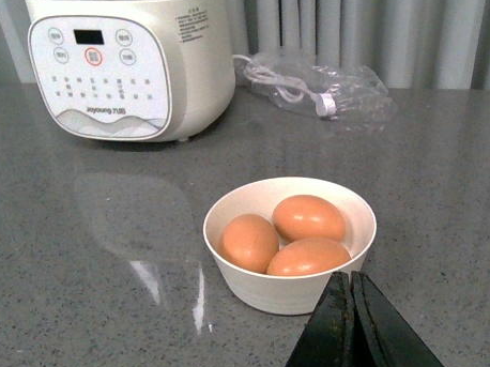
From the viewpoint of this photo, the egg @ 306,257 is 26.6 cm away.
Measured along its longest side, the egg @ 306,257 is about 5.1 cm.
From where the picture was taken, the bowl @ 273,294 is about 26.0 cm away.
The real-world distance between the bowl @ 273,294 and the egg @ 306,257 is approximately 3.0 cm.
